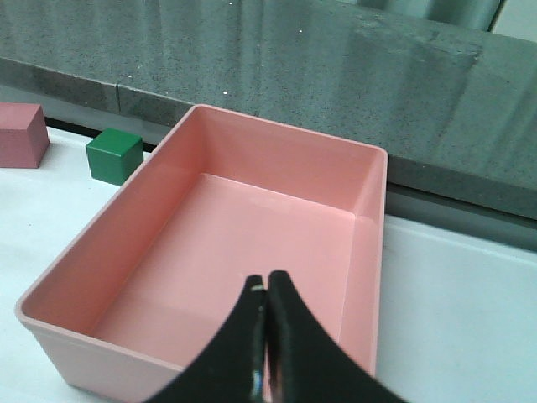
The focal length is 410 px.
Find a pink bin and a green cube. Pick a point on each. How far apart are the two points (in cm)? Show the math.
Pink bin: at (239, 195), depth ~ 53.5 cm
Green cube: at (114, 153), depth ~ 50.2 cm
Gap across the image ~ 15.8 cm
Depth gap = 53.5 - 50.2 = 3.3 cm
Distance = sqrt(gap across the image**2 + depth gap**2) = sqrt(15.8**2 + 3.3**2) = 16.1 cm
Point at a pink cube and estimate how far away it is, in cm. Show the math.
Location: (25, 142)
Opposite edges: (24, 103), (24, 167)
Apparent span = 167 - 103 = 64 px
Actual span ~ 8.2 cm
Distance from the camera = focal length * actual span / apparent span = 410 * 8.2 / 64 = 52.5 cm
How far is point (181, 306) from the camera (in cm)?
39.8
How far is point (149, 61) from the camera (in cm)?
59.6
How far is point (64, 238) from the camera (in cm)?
45.8
